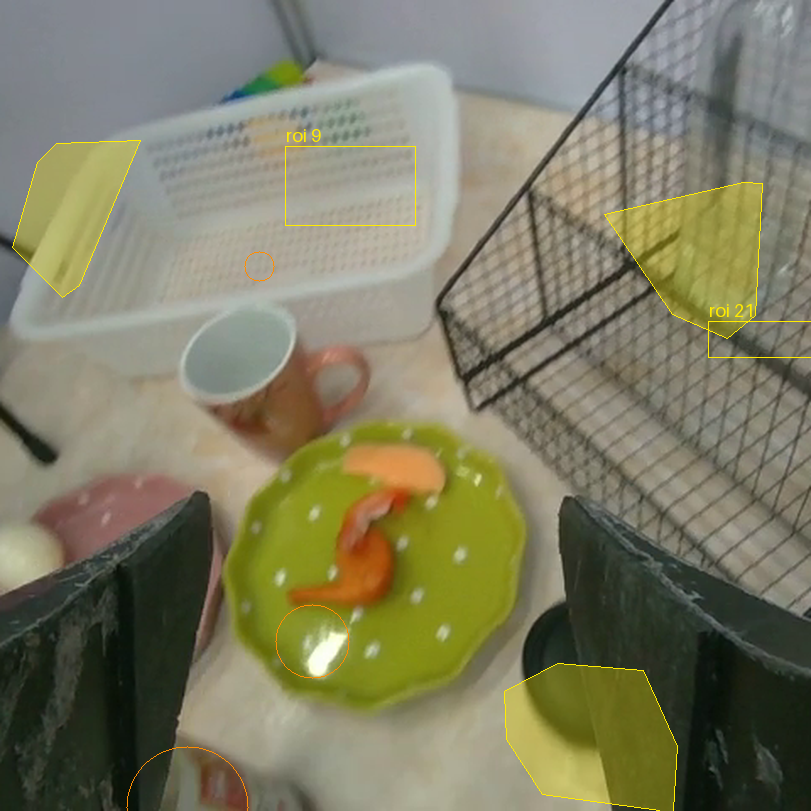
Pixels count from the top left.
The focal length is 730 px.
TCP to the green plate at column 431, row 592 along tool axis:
0.123 metres
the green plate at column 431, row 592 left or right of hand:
right
